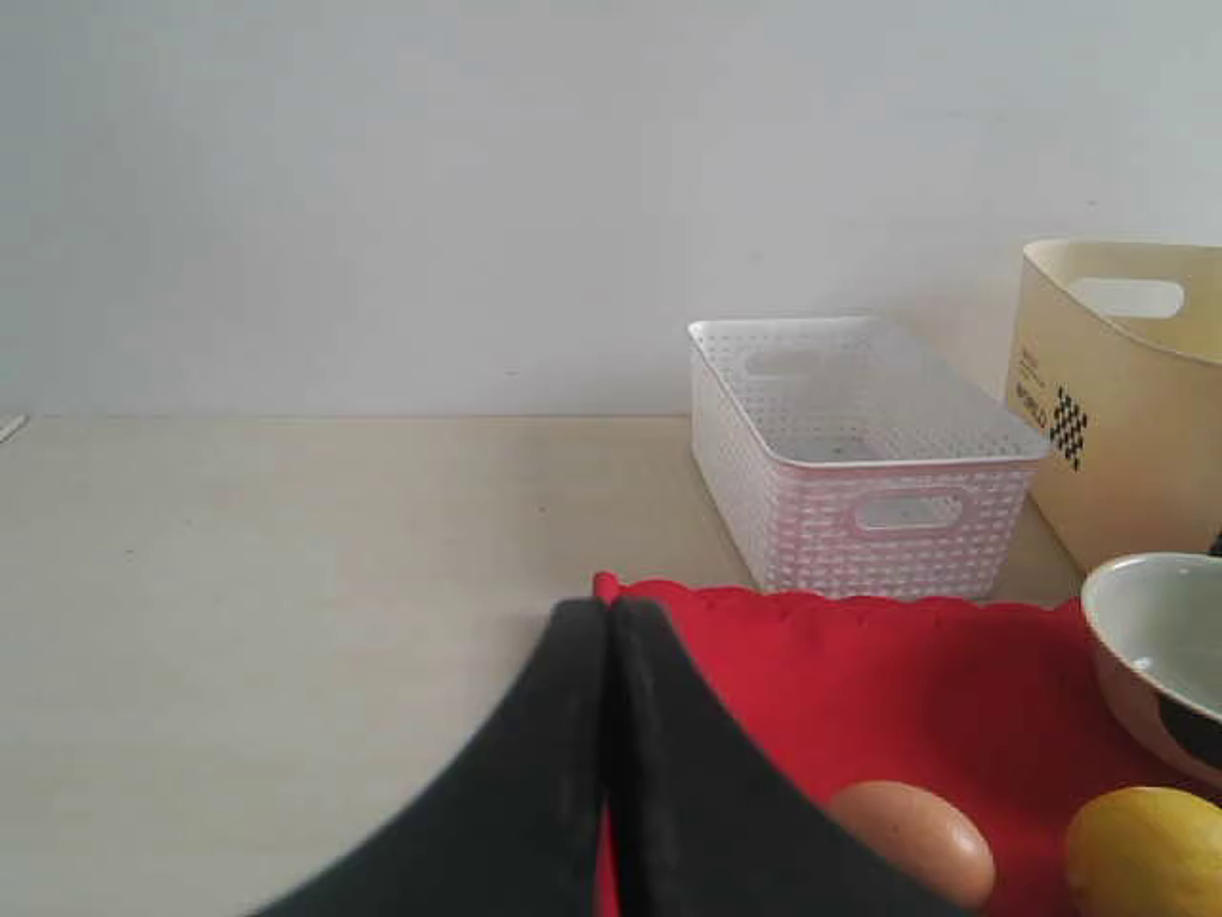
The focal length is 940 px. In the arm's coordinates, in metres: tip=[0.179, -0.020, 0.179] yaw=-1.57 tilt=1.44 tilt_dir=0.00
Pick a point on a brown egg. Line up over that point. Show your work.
Brown egg: at (909, 826)
Spot straight below the gripper: below the picture
Error right in the picture ≈ 0.097 m
Error up in the picture ≈ 0.116 m
Picture right, in the arm's axes = (cos(yaw), sin(yaw)) = (cos(-1.57), sin(-1.57)) = (0.001, -1.000)
Picture up, in the arm's axes = (-sin(yaw), cos(yaw)) = (1.000, 0.001)
Move = error right * picture right + error up * picture up = 0.097 * (0.001, -1.000) + 0.116 * (1.000, 0.001) = (0.116, -0.097) m
New position = tip + move = (0.179, -0.020) + (0.116, -0.097) = (0.295, -0.117) m
Length of the move = sqrt(0.116^2 + (-0.097)^2) = 0.151 m
Already lined up (within 0.02 m)? 0.151 >= 0.02, so no
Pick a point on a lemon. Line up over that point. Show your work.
Lemon: at (1142, 845)
Spot straight below the gripper: below the picture
Error right in the picture ≈ 0.169 m
Error up in the picture ≈ 0.110 m
Picture right, in the arm's axes = (cos(yaw), sin(yaw)) = (cos(-1.57), sin(-1.57)) = (0.001, -1.000)
Picture up, in the arm's axes = (-sin(yaw), cos(yaw)) = (1.000, 0.001)
Move = error right * picture right + error up * picture up = 0.169 * (0.001, -1.000) + 0.110 * (1.000, 0.001) = (0.110, -0.169) m
New position = tip + move = (0.179, -0.020) + (0.110, -0.169) = (0.289, -0.189) m
Length of the move = sqrt(0.110^2 + (-0.169)^2) = 0.202 m
Already lined up (within 0.02 m)? 0.202 >= 0.02, so no
